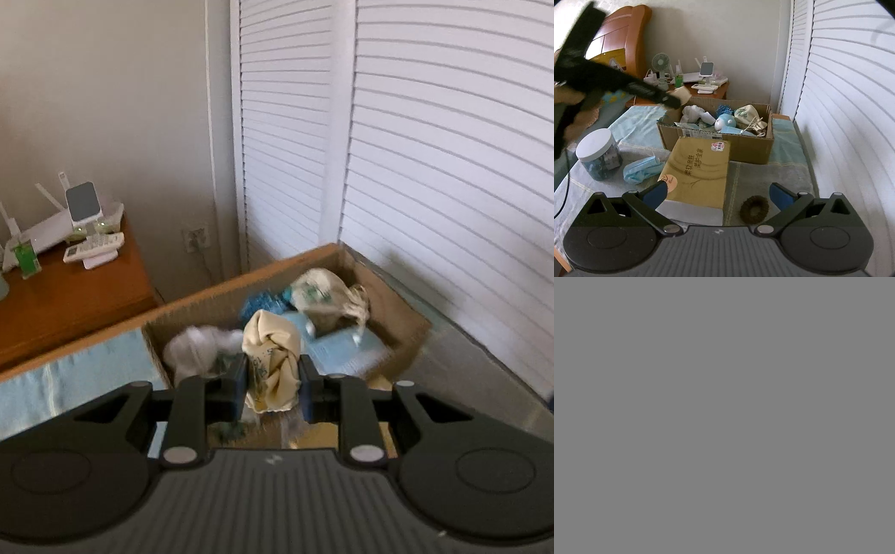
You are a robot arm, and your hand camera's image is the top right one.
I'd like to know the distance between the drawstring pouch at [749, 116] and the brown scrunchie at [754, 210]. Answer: 0.202 meters
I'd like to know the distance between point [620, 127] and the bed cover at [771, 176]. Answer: 0.442 meters
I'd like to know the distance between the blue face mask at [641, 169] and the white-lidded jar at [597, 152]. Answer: 0.099 meters
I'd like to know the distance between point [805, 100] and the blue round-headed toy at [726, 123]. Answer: 0.258 meters
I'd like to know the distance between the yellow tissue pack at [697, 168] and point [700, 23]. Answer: 0.934 meters
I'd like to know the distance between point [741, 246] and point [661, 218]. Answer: 0.036 meters
